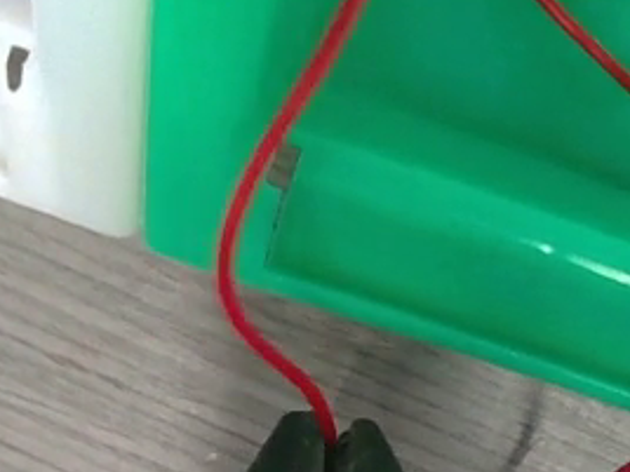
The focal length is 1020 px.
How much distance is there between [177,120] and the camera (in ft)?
0.332

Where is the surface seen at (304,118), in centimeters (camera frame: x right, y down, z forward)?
(-0.1, -1.2, 11.1)

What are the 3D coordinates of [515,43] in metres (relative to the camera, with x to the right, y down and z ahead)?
(0.029, -0.028, 0.148)

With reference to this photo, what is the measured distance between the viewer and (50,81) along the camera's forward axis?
10.3 cm

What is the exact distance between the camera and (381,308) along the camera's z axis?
0.123 m

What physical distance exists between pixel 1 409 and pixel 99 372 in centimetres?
1.8

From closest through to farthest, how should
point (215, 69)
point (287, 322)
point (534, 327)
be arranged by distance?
1. point (215, 69)
2. point (534, 327)
3. point (287, 322)

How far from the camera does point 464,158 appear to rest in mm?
116

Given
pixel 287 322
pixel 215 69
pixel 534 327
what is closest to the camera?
pixel 215 69

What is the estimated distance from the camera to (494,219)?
109 mm

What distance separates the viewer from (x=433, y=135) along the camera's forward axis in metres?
0.119

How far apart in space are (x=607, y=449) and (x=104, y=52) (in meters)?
0.104

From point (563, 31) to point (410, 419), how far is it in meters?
0.063

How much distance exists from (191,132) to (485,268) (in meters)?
0.036

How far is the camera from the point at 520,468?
16.0cm

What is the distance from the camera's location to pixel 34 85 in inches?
4.13

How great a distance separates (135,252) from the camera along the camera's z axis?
158 millimetres

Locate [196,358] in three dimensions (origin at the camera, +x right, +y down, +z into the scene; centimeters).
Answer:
(-1.9, 1.9, 16.0)

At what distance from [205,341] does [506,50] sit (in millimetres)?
63

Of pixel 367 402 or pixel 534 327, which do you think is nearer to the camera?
pixel 534 327

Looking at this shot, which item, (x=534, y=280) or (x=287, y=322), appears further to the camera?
(x=287, y=322)

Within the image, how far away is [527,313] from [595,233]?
0.013 meters
